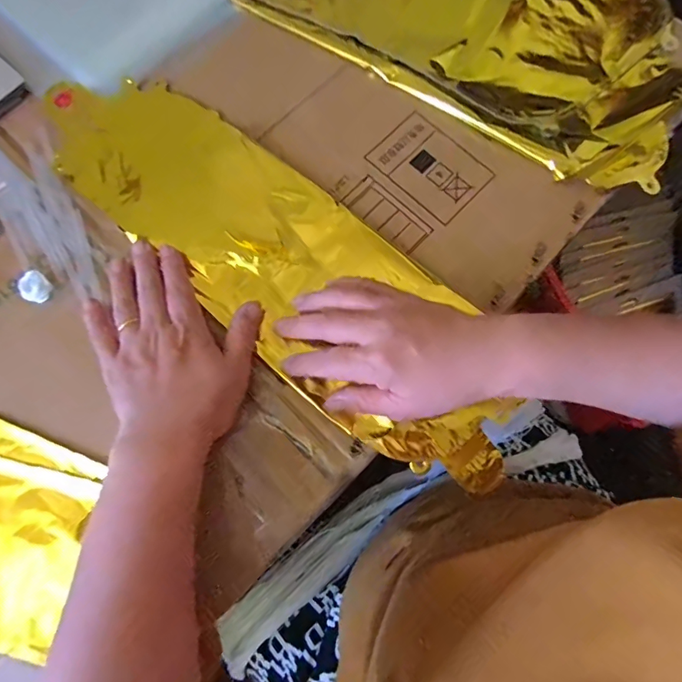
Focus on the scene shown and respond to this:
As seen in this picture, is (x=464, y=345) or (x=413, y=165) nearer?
(x=464, y=345)

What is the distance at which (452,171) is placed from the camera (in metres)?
0.38

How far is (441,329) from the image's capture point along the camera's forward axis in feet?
0.93

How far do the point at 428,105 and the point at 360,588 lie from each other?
0.44 metres

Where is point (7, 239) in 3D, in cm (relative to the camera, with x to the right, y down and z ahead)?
(-26.6, -8.1, 35.9)

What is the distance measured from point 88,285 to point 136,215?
0.07 metres

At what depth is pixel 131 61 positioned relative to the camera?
60.2 cm

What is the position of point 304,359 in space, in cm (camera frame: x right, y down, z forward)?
(-2.5, 1.3, 31.2)

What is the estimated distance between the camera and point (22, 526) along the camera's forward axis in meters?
0.30

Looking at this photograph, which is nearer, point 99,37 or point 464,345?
point 464,345

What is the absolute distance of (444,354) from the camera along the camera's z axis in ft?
0.92

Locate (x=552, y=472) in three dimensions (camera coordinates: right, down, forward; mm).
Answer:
(225, 140, 480)

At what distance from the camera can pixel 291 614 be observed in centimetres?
47.1

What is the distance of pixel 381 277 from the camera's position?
13.77 inches

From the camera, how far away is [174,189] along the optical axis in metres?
0.37

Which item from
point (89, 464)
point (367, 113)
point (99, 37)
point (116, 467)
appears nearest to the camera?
point (116, 467)

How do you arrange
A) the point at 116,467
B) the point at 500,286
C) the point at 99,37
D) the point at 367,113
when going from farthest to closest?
the point at 99,37
the point at 367,113
the point at 500,286
the point at 116,467

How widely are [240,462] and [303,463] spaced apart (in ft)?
0.14

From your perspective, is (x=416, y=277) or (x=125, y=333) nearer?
(x=125, y=333)

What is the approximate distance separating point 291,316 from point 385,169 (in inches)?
6.02

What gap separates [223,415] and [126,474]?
6.8 centimetres

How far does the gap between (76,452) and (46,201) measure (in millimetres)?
207

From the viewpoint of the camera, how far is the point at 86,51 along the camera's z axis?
0.57m
